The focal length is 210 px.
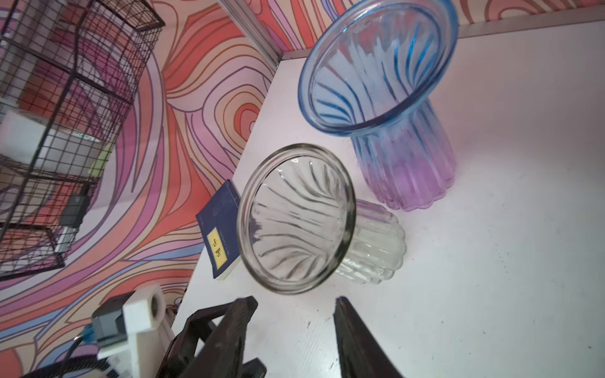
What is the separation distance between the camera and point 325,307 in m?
0.325

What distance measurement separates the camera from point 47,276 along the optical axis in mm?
392

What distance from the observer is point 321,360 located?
308mm

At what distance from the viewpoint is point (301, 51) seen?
54.8cm

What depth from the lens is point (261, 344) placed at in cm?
37.1

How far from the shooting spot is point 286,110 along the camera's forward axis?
502 mm

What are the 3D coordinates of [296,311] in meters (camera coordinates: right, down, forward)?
(0.010, 0.191, 0.350)

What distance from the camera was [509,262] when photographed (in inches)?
8.92

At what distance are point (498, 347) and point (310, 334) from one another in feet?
0.728

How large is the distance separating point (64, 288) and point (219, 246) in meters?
0.298

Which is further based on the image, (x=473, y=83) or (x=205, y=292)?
(x=205, y=292)

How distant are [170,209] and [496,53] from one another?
66.4 cm

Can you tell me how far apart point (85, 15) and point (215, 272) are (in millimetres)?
472

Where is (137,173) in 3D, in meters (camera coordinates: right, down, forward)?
(-0.329, -0.031, 0.455)

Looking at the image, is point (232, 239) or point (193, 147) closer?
point (232, 239)

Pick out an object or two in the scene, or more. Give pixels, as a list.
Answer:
- blue-to-purple vase [392,98]

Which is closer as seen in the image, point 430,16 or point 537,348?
point 430,16

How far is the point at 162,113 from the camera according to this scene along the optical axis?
45.9cm
